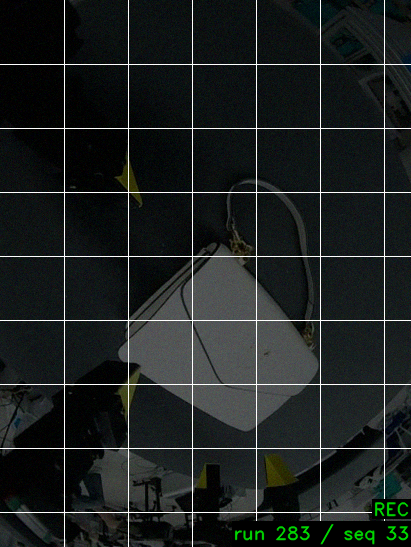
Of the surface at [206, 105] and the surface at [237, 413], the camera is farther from the surface at [237, 413].
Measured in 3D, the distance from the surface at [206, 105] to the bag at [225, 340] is 248 millimeters.
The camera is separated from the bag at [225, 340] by 201 millimeters.
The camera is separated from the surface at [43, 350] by 229 millimeters.
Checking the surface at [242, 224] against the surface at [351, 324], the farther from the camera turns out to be the surface at [351, 324].
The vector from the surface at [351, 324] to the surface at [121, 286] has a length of 337 millimeters.
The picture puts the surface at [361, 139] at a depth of 221 millimeters.
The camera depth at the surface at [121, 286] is 228 millimeters.
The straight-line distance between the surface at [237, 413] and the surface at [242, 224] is 219 millimeters.
